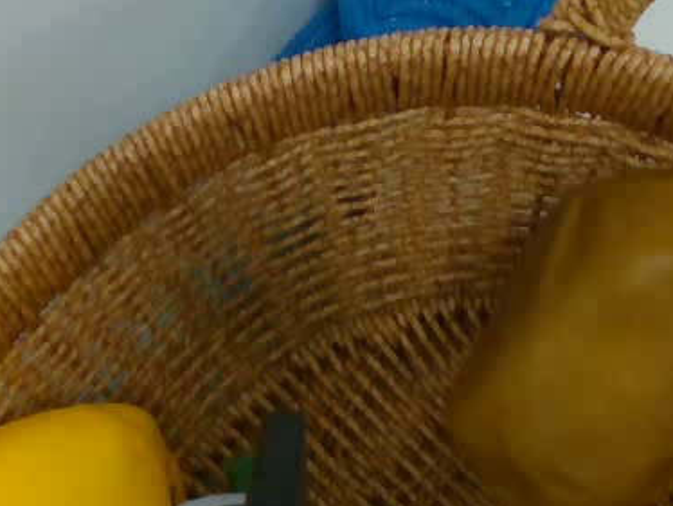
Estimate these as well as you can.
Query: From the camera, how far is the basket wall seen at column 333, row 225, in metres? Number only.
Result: 0.296
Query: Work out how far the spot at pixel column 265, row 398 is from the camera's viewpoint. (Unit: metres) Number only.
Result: 0.313
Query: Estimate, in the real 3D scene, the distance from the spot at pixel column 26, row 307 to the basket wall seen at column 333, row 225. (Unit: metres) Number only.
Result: 0.082
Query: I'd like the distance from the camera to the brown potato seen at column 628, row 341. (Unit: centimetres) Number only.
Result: 24.6
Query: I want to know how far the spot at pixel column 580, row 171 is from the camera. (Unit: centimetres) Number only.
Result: 28.1
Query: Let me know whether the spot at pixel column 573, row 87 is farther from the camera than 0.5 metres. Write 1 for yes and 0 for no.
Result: 0
